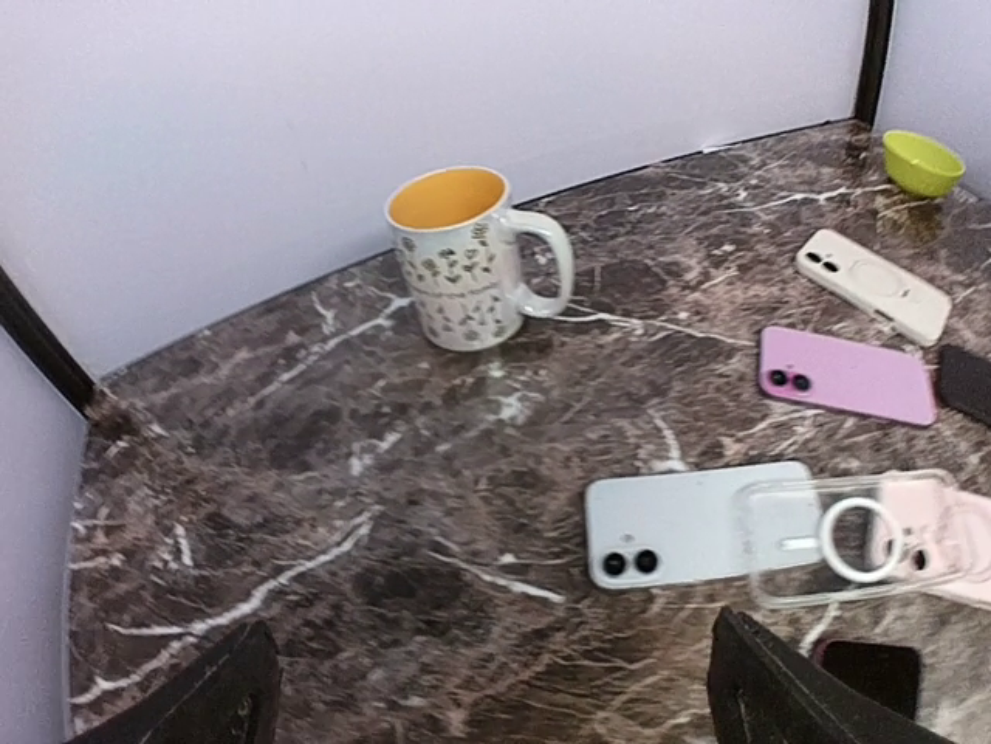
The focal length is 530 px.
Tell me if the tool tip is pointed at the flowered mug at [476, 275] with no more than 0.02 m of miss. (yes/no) yes
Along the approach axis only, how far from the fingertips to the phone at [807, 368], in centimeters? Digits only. 25.1
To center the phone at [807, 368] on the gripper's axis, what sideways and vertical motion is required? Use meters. right: 0.233; down: 0.047
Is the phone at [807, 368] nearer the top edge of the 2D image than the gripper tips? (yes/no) yes
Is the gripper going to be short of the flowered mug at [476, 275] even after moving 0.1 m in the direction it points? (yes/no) yes
